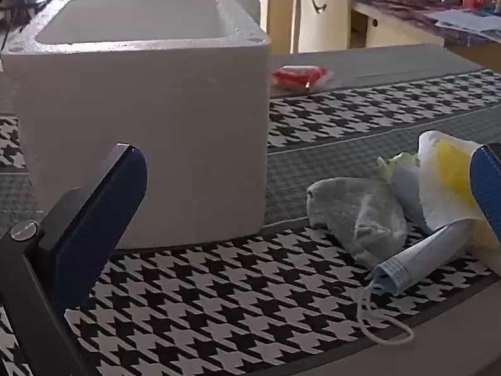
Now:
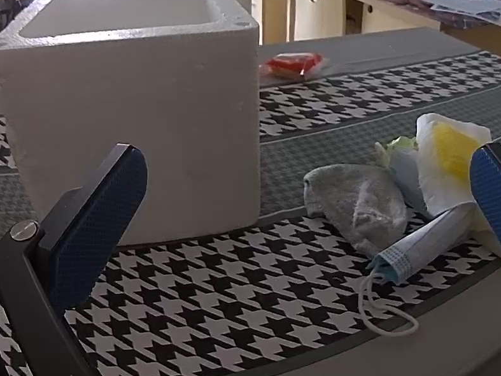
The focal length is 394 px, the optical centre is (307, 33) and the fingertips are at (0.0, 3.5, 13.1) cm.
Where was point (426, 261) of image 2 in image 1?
[423, 274]
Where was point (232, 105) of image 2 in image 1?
[242, 119]
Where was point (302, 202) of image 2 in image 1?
[304, 212]
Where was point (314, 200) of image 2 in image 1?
[316, 211]
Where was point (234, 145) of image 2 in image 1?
[243, 156]
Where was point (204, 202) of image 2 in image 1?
[209, 210]
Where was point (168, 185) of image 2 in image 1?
[172, 191]
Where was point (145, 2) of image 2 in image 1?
[159, 13]
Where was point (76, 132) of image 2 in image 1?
[88, 137]
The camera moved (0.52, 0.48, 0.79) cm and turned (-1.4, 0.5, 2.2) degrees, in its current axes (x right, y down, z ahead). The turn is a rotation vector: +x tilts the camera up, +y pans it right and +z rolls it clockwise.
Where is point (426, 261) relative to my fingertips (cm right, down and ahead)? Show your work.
In image 1: (423, 274)
Lens distortion: too large to triangulate
Depth ≈ 21.3 cm
Right of the camera ≈ 7.6 cm
Down from the camera ≈ 14.6 cm
Offset = (right, down, depth) − fingertips = (7.6, 14.6, 21.3) − (0.0, 3.5, 13.1) = (7.6, 11.1, 8.2) cm
Between the fingers? no
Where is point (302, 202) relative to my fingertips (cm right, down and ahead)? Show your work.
In image 1: (304, 212)
Lens distortion: too large to triangulate
Depth ≈ 30.5 cm
Right of the camera ≈ -0.5 cm
Down from the camera ≈ 14.0 cm
Offset = (right, down, depth) − fingertips = (-0.5, 14.0, 30.5) − (0.0, 3.5, 13.1) = (-0.5, 10.5, 17.4) cm
Between the fingers? no
